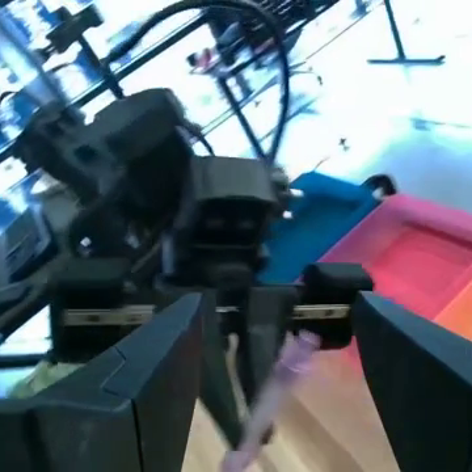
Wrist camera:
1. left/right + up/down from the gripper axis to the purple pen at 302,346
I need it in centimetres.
2.0 cm right, 7.5 cm down.
